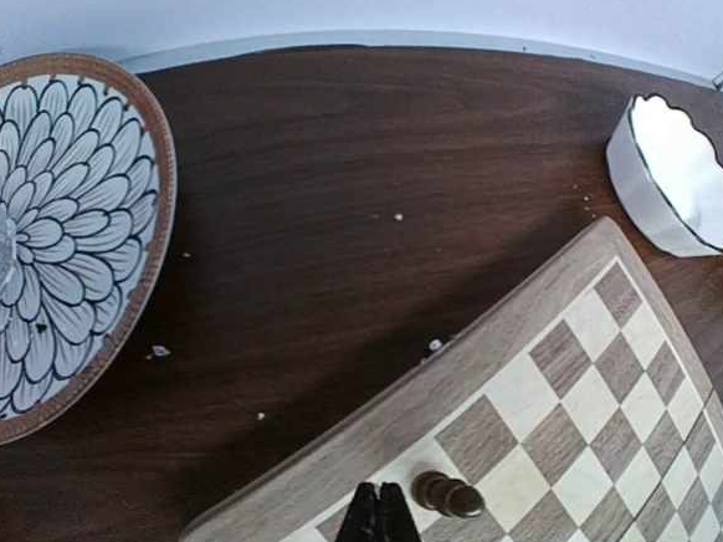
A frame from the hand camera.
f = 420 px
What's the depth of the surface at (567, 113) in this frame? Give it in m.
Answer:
That's 0.290 metres.
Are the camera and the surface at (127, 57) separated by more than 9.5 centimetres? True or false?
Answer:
true
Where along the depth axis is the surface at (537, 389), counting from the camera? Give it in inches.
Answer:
About 7.1 inches.
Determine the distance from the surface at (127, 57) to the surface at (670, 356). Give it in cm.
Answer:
approx 39.6 centimetres
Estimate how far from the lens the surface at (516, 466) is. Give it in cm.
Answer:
16.5 centimetres or so.
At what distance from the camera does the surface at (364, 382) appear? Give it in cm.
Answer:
It's roughly 19.0 centimetres from the lens.
